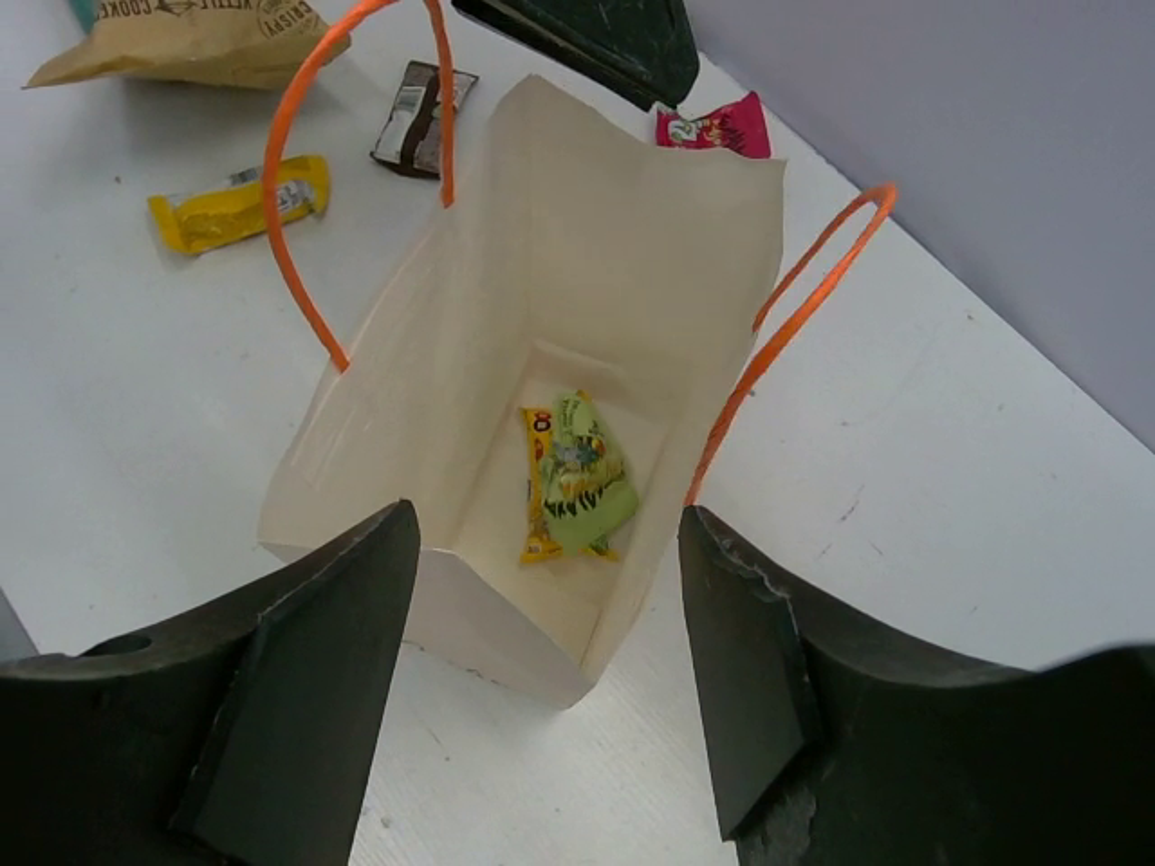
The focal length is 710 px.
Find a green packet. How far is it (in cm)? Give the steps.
Location: (587, 491)
Opposite edges: (554, 406), (601, 536)
Size in pixels = sqrt((601 - 554)^2 + (536 - 406)^2) = 138 px
Real size ≈ 9.3 cm
Depth = focal length * real size / size in pixels = 710 * 9.3 / 138 = 47.8 cm
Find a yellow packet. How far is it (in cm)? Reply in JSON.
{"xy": [199, 224], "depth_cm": 53.1}
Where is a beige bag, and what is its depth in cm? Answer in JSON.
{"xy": [603, 262], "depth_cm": 36.0}
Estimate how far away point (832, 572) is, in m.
0.490
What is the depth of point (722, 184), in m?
0.284
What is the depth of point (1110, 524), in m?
0.520
